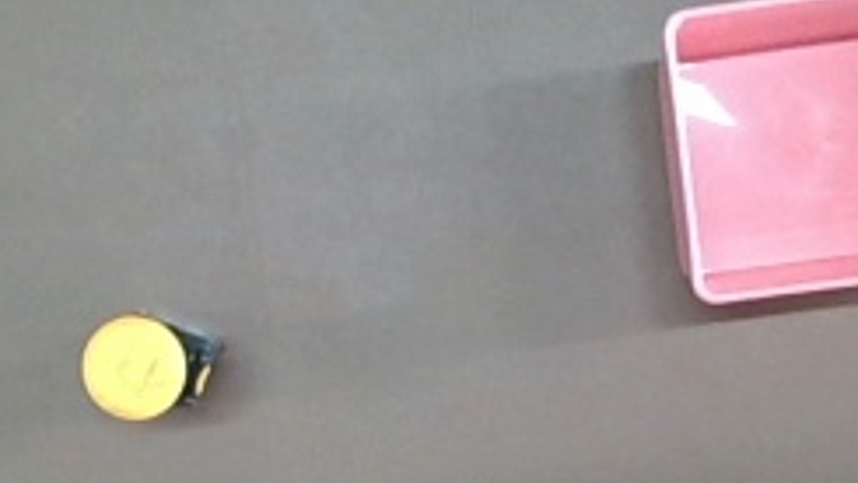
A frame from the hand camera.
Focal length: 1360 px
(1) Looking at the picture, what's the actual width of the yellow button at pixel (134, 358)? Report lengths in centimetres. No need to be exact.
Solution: roughly 4 cm
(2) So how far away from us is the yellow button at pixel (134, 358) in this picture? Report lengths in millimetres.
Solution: Maybe 498 mm.
